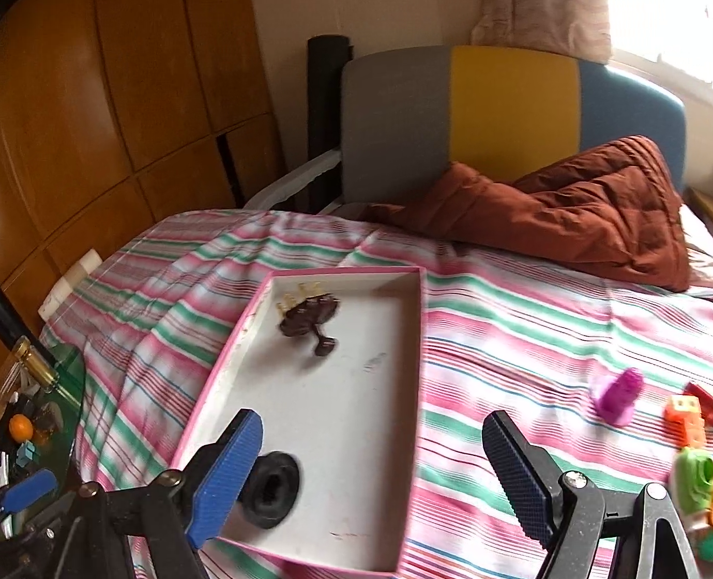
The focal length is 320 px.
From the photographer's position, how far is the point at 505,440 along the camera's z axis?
8.4 cm

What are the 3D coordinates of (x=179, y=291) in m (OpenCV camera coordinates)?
(-0.293, -0.004, 0.468)

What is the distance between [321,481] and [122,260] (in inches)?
30.68

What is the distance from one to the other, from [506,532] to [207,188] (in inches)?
52.06

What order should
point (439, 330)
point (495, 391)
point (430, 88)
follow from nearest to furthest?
point (495, 391), point (439, 330), point (430, 88)

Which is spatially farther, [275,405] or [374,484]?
[275,405]

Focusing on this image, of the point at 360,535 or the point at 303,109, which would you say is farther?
the point at 303,109

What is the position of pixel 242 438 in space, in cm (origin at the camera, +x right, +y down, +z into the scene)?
(-3.8, 4.8, 9.2)

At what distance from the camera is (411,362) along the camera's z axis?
0.925ft

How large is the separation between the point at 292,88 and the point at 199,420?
4.790 ft

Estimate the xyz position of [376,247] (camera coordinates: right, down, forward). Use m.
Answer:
(0.028, -0.060, 0.453)

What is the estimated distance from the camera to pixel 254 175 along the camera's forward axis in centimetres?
133.3

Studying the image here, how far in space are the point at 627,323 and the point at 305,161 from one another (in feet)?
4.833

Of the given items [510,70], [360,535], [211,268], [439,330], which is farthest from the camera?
[510,70]

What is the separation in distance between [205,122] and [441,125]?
2.876ft

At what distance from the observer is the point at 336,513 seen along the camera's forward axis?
0.185 m

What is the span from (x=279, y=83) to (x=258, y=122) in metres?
0.223

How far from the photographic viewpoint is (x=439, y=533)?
0.525 feet

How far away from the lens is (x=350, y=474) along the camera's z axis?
20.8 centimetres

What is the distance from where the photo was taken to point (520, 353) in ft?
0.903

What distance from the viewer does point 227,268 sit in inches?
19.13

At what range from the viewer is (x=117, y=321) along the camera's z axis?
1.452 feet

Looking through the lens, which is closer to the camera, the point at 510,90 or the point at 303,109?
the point at 510,90
